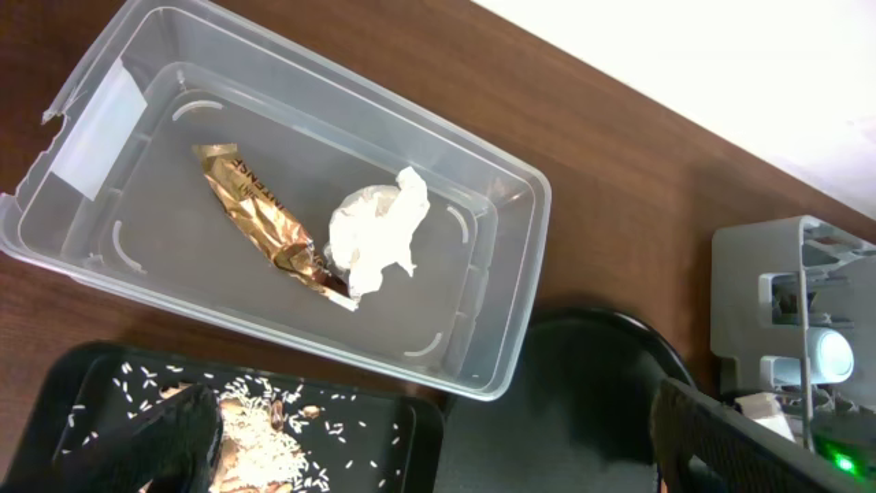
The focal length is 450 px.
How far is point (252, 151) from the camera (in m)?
0.373
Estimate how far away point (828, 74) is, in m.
0.498
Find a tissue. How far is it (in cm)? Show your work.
Pixel: (378, 217)
Edges: (331, 258), (425, 214)
Apparent span = √((425 − 331)² + (258 − 214)²) = 104 px
Real span ≈ 8.6 cm
Depth = focal length × real span / apparent span = 450 × 8.6 / 104 = 37.2 cm
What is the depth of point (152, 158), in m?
0.343
